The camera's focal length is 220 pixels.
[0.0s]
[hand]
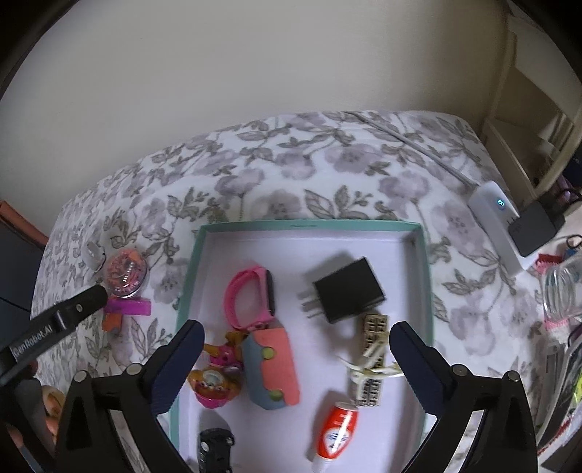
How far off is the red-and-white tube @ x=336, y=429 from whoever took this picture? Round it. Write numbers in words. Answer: fourteen centimetres
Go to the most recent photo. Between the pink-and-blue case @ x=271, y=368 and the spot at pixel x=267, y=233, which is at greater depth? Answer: the spot at pixel x=267, y=233
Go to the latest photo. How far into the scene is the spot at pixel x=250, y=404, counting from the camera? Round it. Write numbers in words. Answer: seventeen centimetres
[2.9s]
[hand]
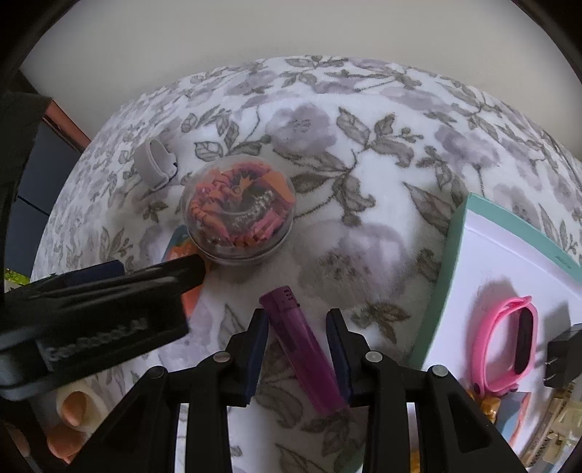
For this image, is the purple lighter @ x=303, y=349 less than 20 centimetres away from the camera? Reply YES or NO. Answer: YES
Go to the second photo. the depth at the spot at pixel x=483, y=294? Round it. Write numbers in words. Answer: ten centimetres
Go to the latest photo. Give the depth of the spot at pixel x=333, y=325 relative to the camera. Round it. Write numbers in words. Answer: ten centimetres
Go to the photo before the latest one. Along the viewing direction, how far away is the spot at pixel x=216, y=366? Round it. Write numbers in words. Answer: seventeen centimetres
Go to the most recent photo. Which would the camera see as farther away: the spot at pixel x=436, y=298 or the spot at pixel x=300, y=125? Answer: the spot at pixel x=300, y=125
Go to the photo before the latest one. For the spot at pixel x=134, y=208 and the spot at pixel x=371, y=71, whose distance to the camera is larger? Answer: the spot at pixel x=134, y=208
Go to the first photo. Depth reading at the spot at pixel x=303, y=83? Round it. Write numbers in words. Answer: twenty-nine centimetres
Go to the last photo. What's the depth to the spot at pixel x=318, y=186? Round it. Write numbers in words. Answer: fifteen centimetres
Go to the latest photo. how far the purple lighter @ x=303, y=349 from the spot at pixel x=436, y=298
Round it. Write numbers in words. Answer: eight centimetres
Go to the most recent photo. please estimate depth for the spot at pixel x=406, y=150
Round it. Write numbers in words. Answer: fifteen centimetres
